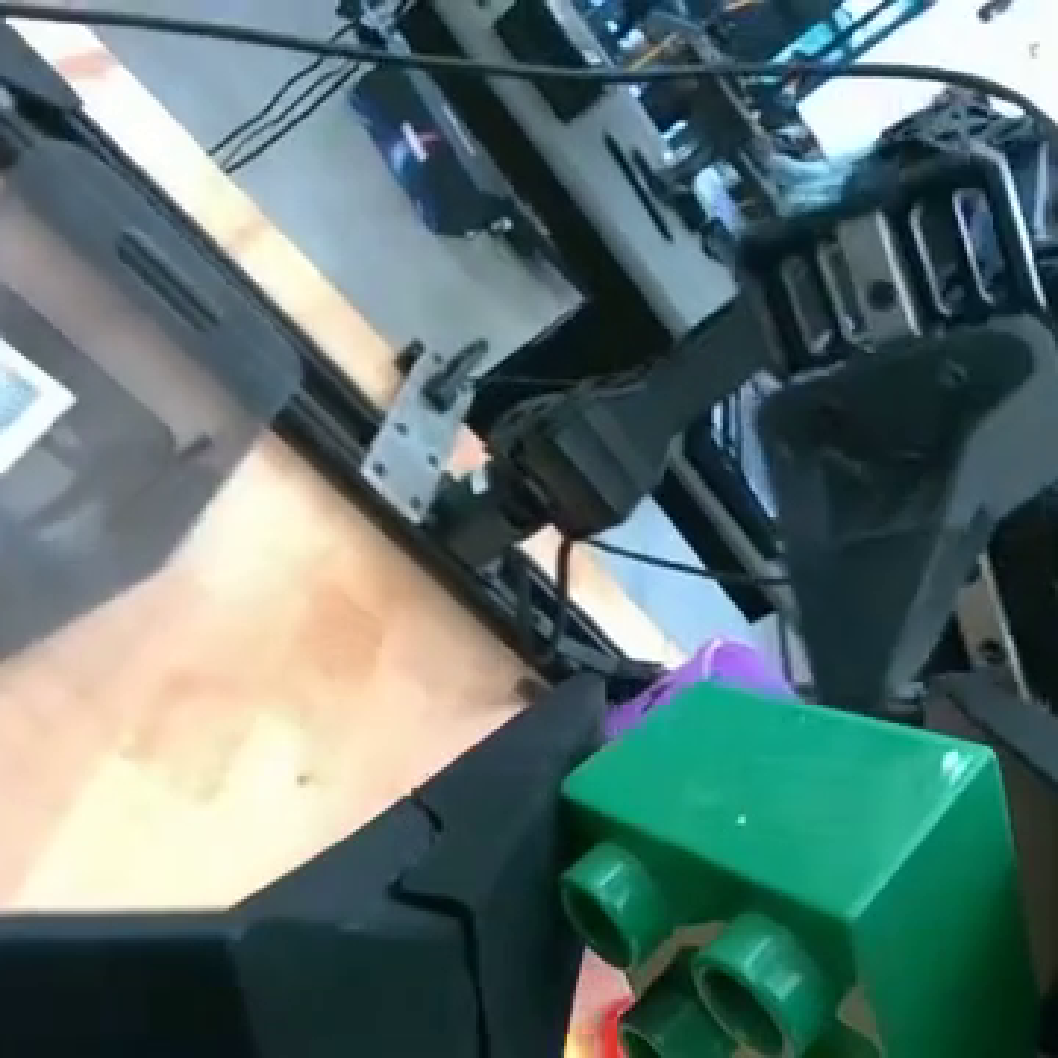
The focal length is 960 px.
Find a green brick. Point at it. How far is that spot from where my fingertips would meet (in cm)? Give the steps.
Where the fingertips would meet: pixel (760, 705), depth ≈ 11.0 cm
Green brick: pixel (789, 862), depth ≈ 7.0 cm
Ahead = object depth - fingertip depth = 7.0 - 11.0 = -4.0 cm
Right of the fingertips ≈ -0.1 cm
Down from the fingertips ≈ 0.5 cm
Distance = √(ahead² + right² + down²) = √((-4.0)² + (-0.1)² + 0.5²) = 4.0 cm
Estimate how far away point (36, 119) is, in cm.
49.2
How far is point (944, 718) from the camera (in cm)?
9.7
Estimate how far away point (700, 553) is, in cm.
98.6
